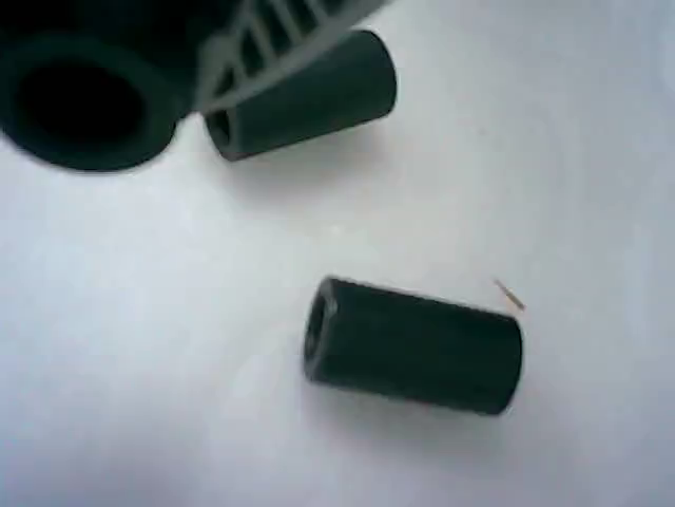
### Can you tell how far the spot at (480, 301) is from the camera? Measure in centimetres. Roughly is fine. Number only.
21

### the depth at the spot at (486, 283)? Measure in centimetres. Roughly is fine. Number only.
21

